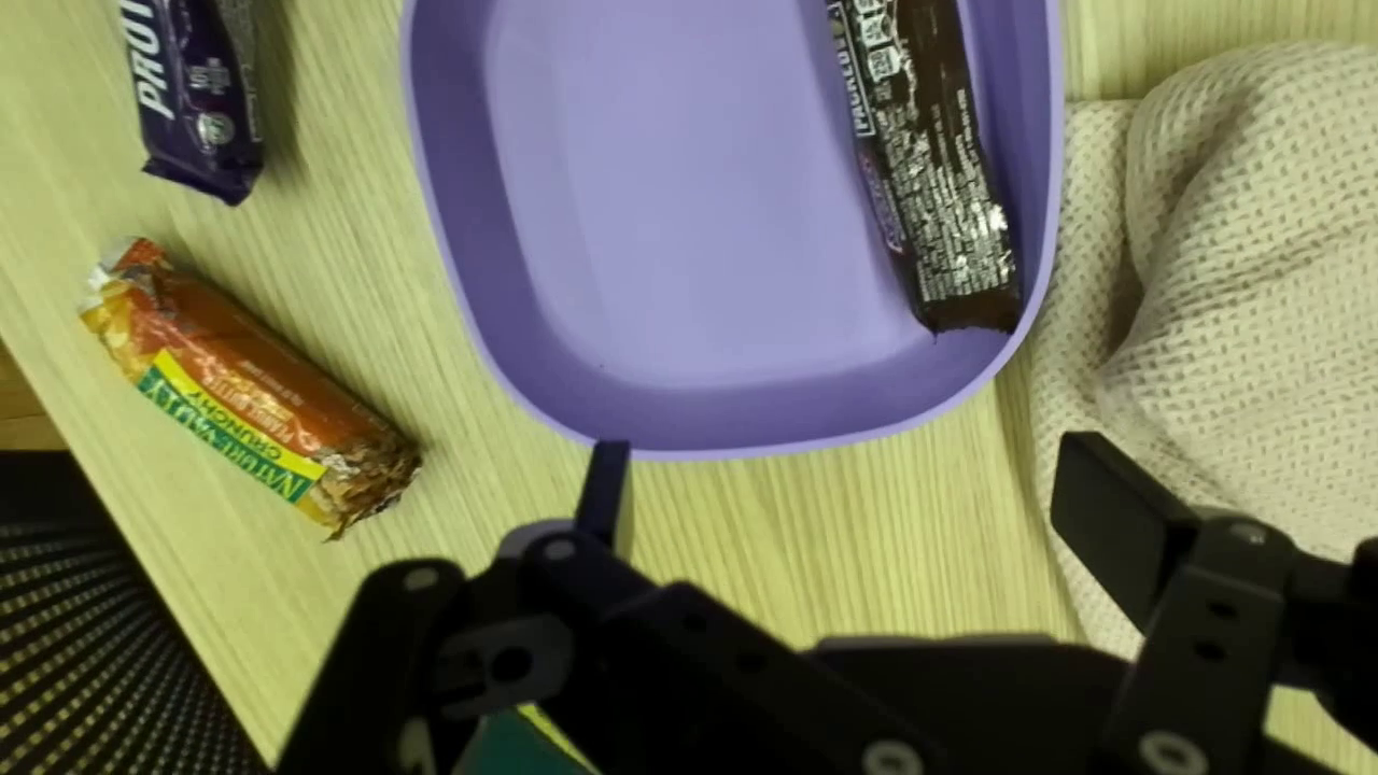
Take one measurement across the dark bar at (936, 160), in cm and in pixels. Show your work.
True size: about 3.4 cm
Edge pixels: (863, 179), (982, 150)
Apparent size = sqrt((982 - 863)^2 + (179 - 150)^2) = 122 px
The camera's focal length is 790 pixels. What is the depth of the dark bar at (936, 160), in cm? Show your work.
Distance from the camera = focal length * true size / apparent size = 790 * 3.4 / 122 = 22.0 cm
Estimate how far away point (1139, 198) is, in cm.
23.1
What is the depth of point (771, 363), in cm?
28.2
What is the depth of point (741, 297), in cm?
27.3
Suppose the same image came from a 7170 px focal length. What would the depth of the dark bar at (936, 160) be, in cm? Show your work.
Distance from the camera = focal length * true size / apparent size = 7170 * 3.4 / 122 = 199.8 cm
